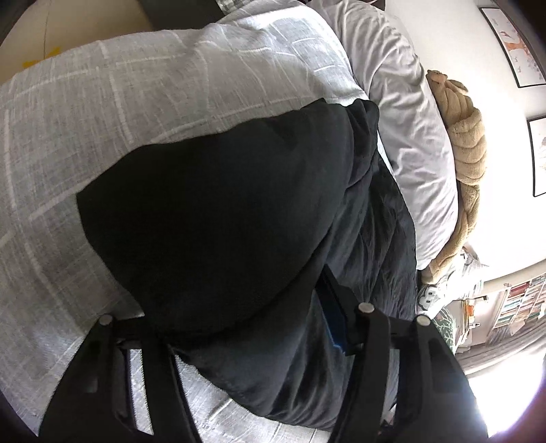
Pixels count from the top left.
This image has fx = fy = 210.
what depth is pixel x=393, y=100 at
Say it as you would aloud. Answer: fifteen inches
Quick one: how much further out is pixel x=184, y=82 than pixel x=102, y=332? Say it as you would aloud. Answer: two inches
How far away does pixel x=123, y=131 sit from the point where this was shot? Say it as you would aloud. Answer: three inches
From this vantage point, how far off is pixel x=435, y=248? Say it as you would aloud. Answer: eighteen inches
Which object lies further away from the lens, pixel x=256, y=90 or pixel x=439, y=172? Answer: pixel x=439, y=172
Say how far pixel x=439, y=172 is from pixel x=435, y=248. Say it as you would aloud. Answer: nine inches
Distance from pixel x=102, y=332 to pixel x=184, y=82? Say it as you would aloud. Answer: six inches
